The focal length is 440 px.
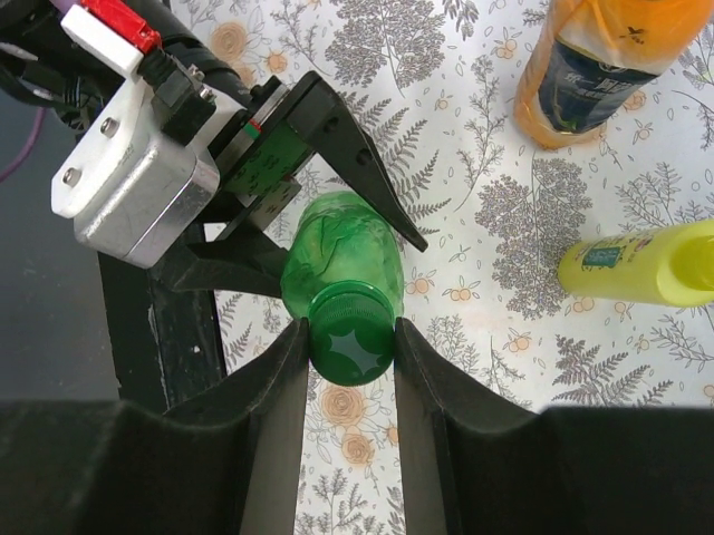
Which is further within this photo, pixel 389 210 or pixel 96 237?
pixel 389 210

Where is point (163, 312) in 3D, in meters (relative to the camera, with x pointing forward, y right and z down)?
(0.436, -0.194, 0.040)

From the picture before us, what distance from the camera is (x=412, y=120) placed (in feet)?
1.246

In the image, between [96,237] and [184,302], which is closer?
[96,237]

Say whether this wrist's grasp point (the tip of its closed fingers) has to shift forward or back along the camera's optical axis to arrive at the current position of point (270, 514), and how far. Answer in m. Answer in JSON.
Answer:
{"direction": "back", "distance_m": 0.082}

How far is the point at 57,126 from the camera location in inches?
18.24

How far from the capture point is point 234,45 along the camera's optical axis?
0.417 meters

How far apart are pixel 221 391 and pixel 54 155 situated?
0.507 meters

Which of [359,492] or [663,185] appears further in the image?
[359,492]

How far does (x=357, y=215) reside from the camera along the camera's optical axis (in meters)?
0.201

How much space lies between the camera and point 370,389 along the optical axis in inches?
15.27

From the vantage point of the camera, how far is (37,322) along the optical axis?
471 mm

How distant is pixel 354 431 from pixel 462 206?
219 millimetres

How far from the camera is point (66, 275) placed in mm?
462

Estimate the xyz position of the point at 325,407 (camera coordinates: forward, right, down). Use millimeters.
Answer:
(397, -29, 122)

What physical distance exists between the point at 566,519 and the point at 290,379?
0.068 metres

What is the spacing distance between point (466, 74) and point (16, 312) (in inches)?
20.72

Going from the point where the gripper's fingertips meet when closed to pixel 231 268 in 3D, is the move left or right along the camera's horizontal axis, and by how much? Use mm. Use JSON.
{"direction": "left", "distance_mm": 58}

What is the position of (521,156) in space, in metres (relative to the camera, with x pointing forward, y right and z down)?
(0.360, 0.135, -0.096)

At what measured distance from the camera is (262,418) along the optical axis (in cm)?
7.0

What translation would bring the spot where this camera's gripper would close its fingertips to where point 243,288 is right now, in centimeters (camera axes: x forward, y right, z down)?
(7.6, -5.7, -1.1)

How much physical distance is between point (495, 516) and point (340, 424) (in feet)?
1.232

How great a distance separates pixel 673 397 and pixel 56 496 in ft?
1.353

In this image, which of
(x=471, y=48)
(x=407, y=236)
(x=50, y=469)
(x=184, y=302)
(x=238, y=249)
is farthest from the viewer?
(x=184, y=302)

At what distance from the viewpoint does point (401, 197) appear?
15.05 inches

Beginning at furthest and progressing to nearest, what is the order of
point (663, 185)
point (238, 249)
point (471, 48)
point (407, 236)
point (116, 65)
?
point (471, 48) > point (663, 185) > point (407, 236) > point (238, 249) > point (116, 65)

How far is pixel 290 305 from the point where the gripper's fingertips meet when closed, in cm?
6.2
